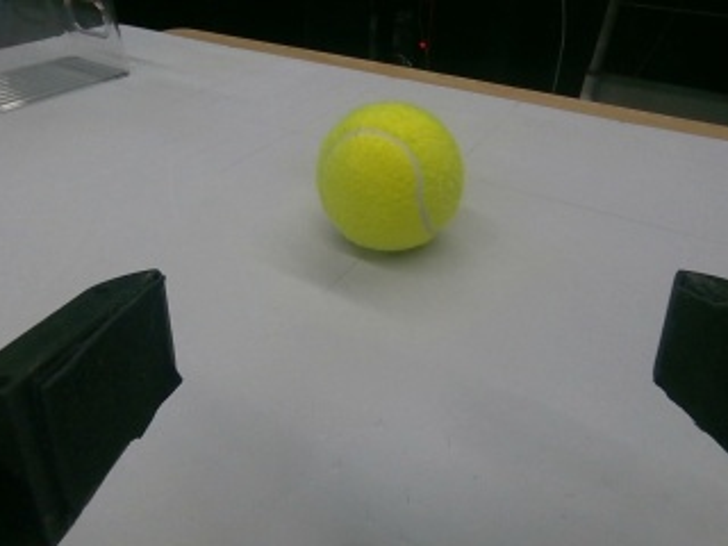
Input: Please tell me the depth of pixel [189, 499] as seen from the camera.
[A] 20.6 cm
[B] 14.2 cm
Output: B
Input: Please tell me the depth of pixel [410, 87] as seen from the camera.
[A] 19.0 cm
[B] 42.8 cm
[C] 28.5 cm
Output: B
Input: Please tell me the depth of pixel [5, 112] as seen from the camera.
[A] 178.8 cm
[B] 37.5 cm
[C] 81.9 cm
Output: B
